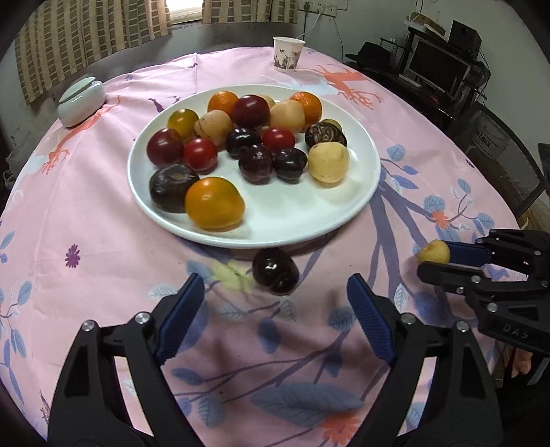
estimated depth of the spot at (266, 372) (mm) = 106
deeper of the white plate located at (357, 210) and the spot at (270, 40) = spot at (270, 40)
the dark plum located at (275, 271) depth (from camera) (mm) = 124
depth to the spot at (400, 312) (mm) = 133
the spot at (228, 306) camera distance (mm) = 130
nearest to cam (the spot at (363, 82)|the spot at (245, 293)) = spot at (245, 293)
the spot at (345, 190) z distance from camera (mm) = 184
